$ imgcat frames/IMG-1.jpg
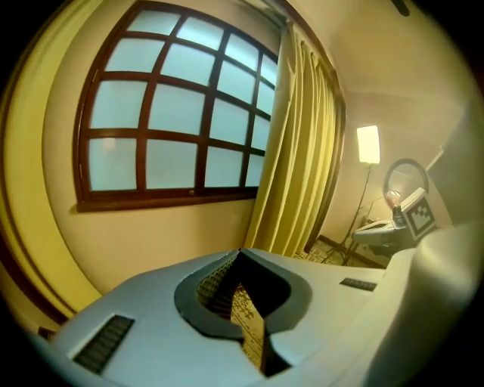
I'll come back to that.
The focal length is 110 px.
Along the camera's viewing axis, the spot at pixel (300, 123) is 25.7 inches out.
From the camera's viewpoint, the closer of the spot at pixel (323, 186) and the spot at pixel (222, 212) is the spot at pixel (222, 212).
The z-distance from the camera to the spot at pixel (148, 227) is 17.9 inches.
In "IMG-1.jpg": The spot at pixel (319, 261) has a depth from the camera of 53.7 inches.
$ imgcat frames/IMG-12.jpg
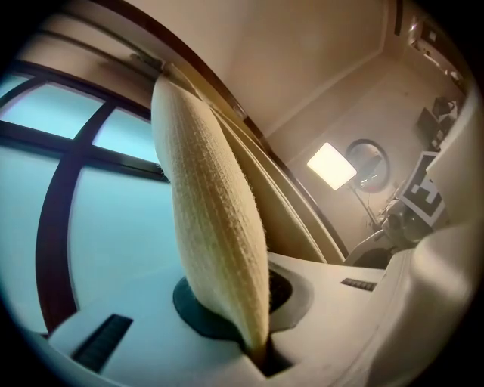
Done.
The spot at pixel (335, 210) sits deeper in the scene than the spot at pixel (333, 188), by 10.9 inches.
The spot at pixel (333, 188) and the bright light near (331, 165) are 9.7 inches apart.
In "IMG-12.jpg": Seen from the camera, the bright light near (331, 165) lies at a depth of 34.4 inches.
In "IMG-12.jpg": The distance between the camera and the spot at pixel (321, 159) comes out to 36.3 inches.
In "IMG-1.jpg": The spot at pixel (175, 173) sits 19.4 inches from the camera.
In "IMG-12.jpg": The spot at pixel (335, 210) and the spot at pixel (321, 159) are 31.6 inches apart.
